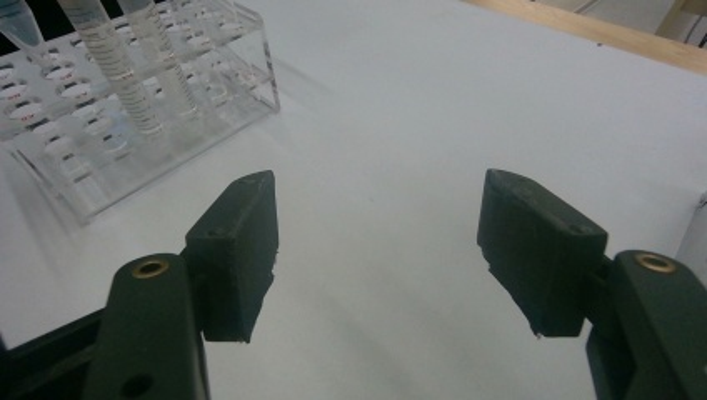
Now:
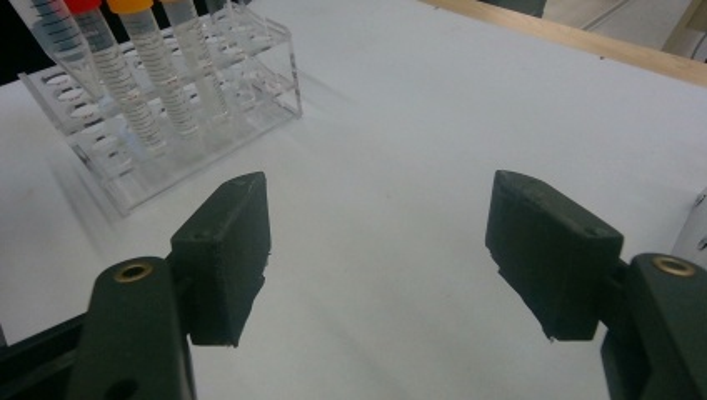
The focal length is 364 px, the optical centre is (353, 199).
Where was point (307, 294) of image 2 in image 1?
[283, 310]
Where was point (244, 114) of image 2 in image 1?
[215, 109]
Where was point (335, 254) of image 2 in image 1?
[314, 264]
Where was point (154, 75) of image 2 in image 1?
[107, 69]
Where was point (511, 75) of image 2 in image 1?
[503, 64]
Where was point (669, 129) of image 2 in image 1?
[670, 121]
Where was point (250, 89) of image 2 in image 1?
[222, 82]
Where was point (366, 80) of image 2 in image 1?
[349, 70]
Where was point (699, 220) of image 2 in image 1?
[705, 224]
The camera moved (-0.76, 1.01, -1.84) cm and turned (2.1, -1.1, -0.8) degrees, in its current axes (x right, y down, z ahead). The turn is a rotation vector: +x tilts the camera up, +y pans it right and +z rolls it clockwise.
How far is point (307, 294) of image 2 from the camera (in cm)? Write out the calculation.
Match in image 1: (283, 310)
Lens distortion: small
With the camera's turn undone = (283, 310) rotated by (-2.1, 1.1, 0.8) degrees = (288, 323)
Parallax in y = 323 - 294 = 29 px
Pixels from centre = 323 - 199 = 124 px
Depth = (focal length * move down - pixels from centre * move ahead) / parallax = (364 * 1.01 - 124 * (-1.84)) / 29 = (367.64 - (-228.16)) / 29 = 595.8 / 29 = 20.5 cm
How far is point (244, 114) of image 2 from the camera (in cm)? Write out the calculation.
Match in image 1: (215, 109)
Lens distortion: small
With the camera's turn undone = (215, 109) rotated by (-2.1, 1.1, 0.8) degrees = (225, 122)
Parallax in x = 225 - 244 = -19 px
Pixels from centre = 225 - 353 = -128 px
Depth = (focal length * move right - pixels from centre * move ahead) / parallax = (364 * (-0.76) - (-128) * (-1.84)) / (-19) = (-276.64 - 235.52) / (-19) = -512.16 / (-19) = 27.0 cm
